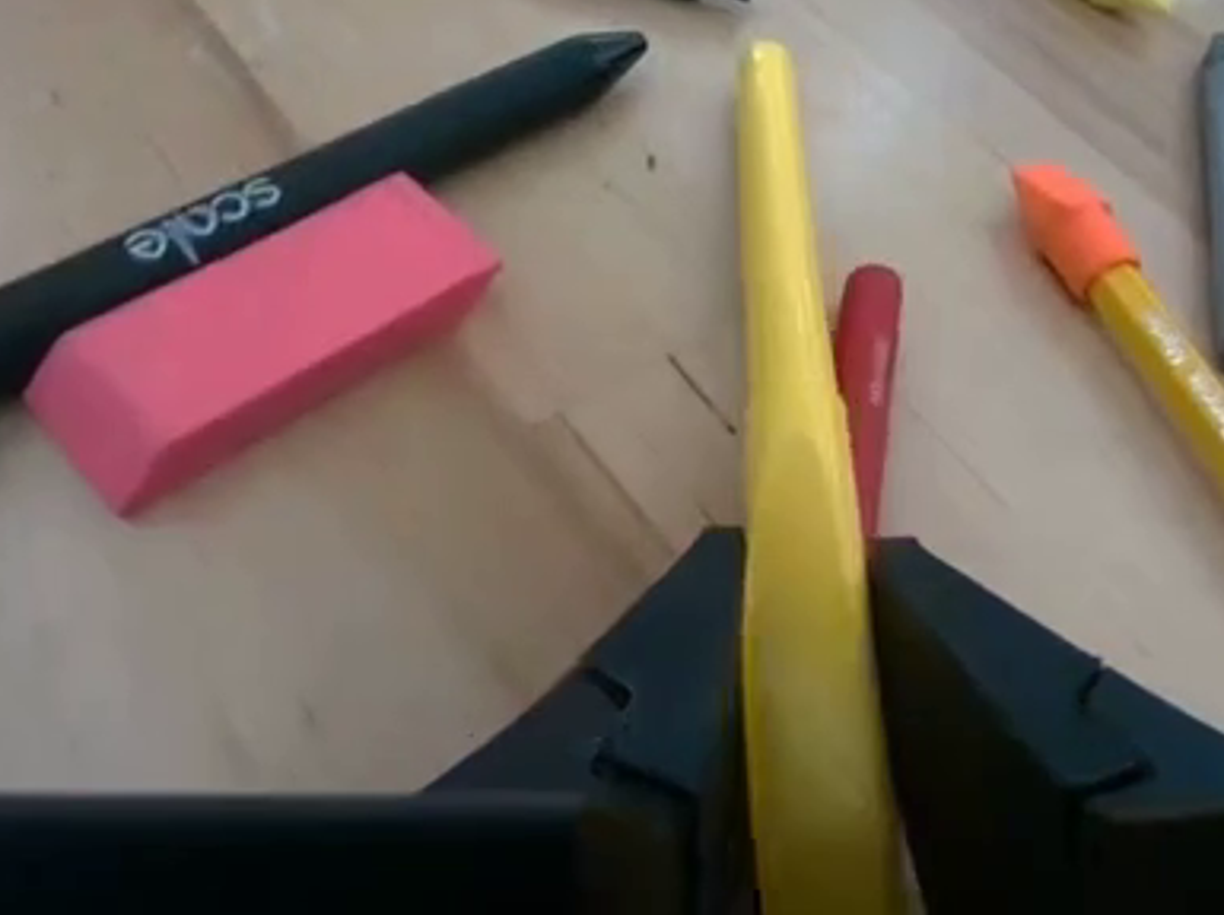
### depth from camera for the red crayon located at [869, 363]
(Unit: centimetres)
about 12.2 cm

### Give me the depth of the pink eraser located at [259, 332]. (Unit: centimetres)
about 10.5 cm

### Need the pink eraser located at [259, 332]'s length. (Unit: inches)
about 1.8 in

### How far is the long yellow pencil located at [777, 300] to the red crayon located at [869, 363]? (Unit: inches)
about 0.6 in

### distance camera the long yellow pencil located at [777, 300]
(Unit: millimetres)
about 116 mm

